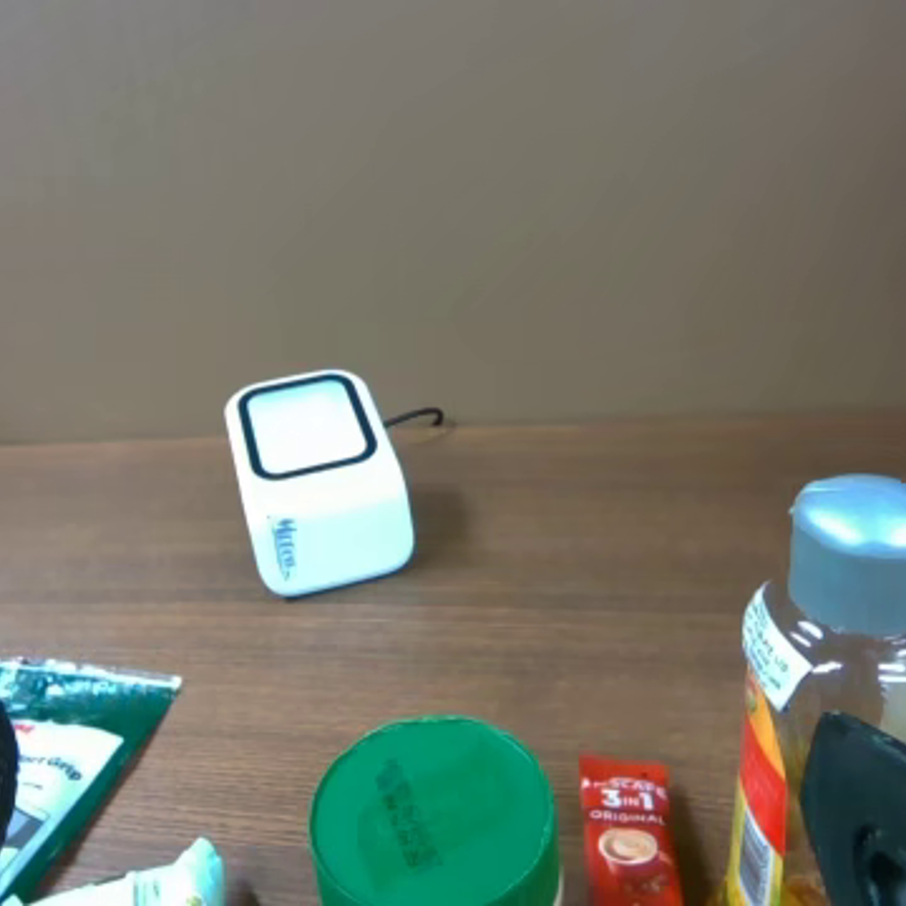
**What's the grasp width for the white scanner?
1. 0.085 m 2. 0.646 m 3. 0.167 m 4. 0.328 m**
1.

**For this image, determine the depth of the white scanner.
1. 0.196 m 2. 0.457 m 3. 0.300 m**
2.

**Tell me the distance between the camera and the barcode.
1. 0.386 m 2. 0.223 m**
2.

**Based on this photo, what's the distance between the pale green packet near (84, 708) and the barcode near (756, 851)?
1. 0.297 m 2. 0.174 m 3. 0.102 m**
1.

